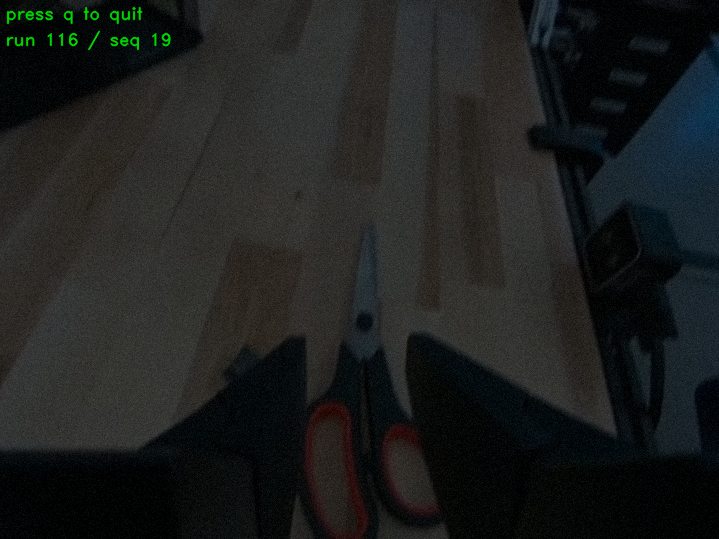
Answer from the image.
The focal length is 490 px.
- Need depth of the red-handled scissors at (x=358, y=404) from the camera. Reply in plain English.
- 253mm from the camera.
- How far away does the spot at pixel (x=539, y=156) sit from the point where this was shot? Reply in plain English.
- I'd estimate 421mm.
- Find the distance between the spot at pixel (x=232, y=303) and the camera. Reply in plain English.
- Around 281mm.
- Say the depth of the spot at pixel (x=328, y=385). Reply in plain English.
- Maybe 262mm.
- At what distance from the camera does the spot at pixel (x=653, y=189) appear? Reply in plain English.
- 1894mm.
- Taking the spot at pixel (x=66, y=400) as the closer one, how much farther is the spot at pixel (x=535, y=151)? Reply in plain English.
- 196mm behind.
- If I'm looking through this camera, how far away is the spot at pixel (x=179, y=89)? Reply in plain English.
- Roughly 394mm.
